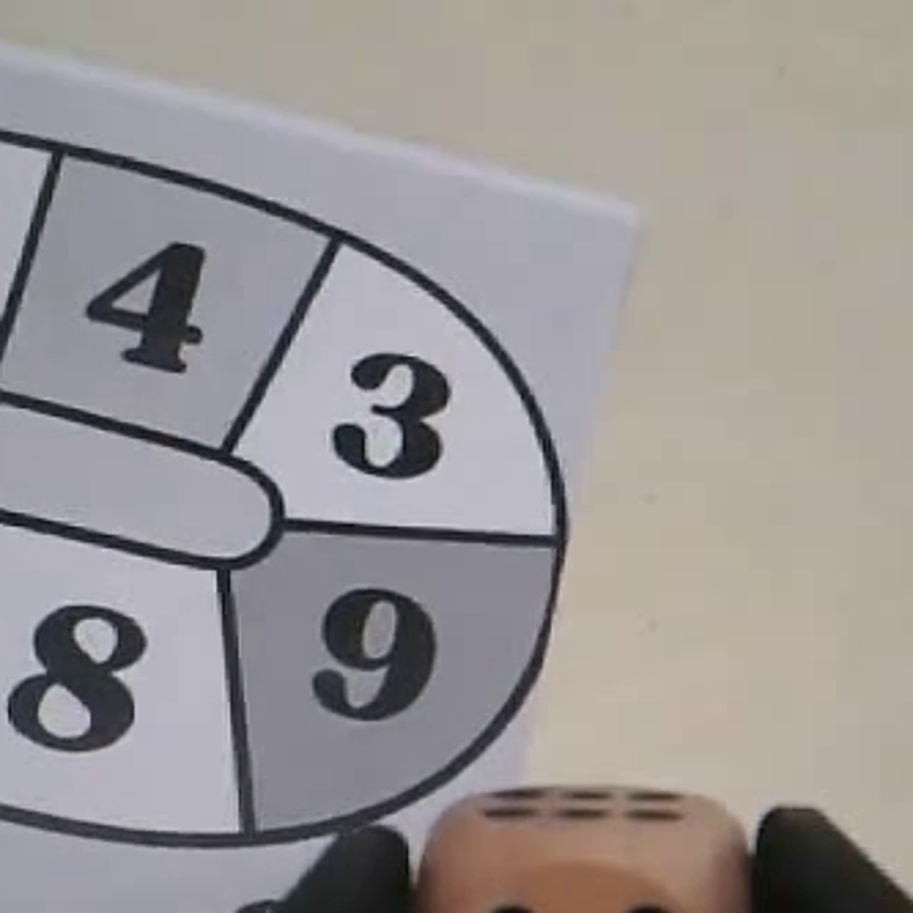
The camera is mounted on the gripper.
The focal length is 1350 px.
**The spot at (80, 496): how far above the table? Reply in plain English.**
Relative to the table, the height of the spot at (80, 496) is 0.0 centimetres.

